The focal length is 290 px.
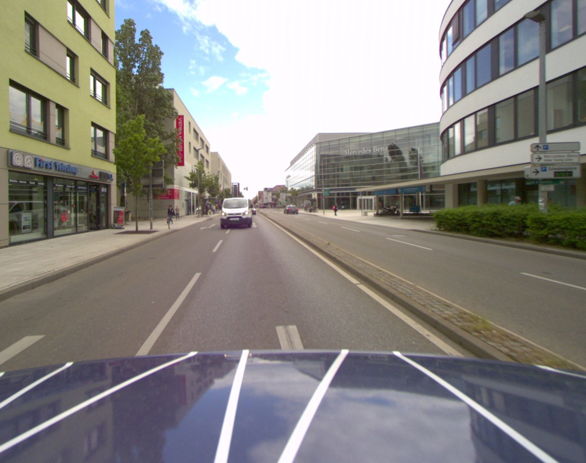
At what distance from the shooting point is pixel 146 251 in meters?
10.6

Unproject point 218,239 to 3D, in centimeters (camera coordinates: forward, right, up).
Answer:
(1354, -360, -38)

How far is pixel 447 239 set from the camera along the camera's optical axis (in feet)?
52.5

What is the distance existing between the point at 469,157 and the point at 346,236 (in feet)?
34.0

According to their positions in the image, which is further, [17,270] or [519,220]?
[519,220]

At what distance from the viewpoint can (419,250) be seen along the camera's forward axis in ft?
40.4

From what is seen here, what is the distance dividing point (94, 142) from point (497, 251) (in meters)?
19.6

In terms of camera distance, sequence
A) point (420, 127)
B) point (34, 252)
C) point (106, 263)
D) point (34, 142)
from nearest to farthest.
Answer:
point (106, 263) < point (34, 252) < point (34, 142) < point (420, 127)

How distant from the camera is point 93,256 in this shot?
8797 millimetres

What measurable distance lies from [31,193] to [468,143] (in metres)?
28.1

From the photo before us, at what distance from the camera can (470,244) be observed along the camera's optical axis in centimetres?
1383

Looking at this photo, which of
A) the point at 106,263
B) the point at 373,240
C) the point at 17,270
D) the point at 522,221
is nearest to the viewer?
the point at 17,270

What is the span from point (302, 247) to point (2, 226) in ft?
35.2

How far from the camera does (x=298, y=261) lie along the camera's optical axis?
9212 millimetres

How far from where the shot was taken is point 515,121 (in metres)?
18.2

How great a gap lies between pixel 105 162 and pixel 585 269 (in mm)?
20439

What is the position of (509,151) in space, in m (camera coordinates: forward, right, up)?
(17.04, 11.03, 4.27)

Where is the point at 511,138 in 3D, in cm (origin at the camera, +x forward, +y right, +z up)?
(1816, 1191, 525)

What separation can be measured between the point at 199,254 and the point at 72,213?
29.8 ft

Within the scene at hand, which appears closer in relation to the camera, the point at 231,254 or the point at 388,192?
the point at 231,254

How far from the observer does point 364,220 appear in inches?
1351

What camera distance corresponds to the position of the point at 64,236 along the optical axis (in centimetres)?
1230
